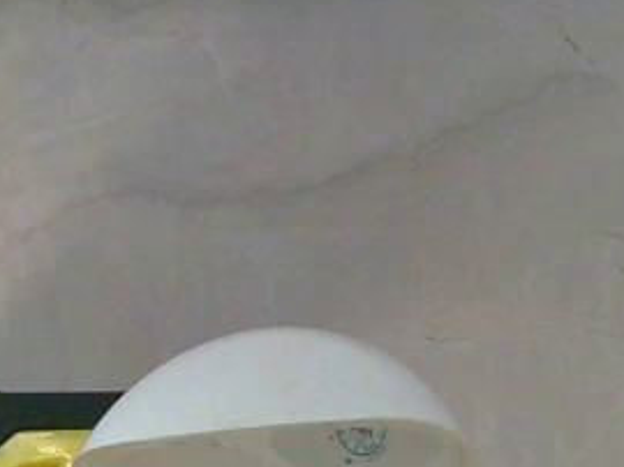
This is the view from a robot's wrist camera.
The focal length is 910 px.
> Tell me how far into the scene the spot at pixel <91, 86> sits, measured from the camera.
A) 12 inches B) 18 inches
B) 18 inches
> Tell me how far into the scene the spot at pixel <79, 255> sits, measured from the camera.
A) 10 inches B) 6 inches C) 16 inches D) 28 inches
C) 16 inches
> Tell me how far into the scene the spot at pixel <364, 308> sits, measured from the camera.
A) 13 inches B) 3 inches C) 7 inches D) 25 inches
A) 13 inches
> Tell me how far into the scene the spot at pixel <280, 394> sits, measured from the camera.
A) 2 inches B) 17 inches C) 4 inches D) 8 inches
C) 4 inches
